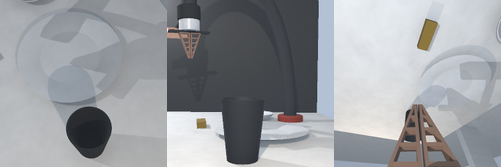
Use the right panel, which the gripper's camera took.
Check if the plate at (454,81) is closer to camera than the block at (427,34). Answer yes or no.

no

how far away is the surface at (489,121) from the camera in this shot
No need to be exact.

around 2.17 m

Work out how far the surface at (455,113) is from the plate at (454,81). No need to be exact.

around 0.22 m

